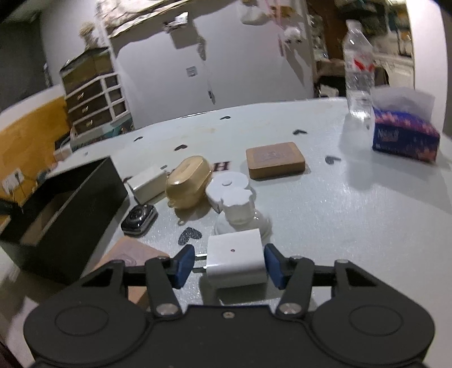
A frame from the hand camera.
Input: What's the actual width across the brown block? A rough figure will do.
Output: Approx. 7cm
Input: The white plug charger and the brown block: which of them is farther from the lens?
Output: The brown block
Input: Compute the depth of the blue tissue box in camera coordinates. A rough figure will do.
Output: Approx. 22cm
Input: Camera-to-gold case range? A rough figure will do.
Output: Approx. 23cm
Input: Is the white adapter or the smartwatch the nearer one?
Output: The smartwatch
